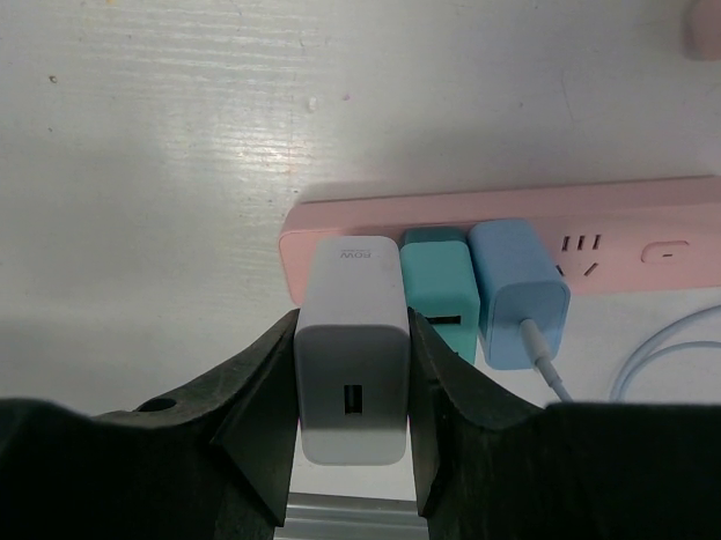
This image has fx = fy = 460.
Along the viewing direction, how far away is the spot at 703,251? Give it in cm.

18.8 centimetres

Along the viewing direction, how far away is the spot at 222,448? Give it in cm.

6.7 centimetres

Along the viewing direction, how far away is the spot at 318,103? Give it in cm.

19.1 centimetres

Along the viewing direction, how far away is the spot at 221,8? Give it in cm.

17.4 centimetres

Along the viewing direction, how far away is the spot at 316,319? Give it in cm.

11.9 centimetres

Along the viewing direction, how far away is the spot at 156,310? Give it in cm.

25.3 centimetres

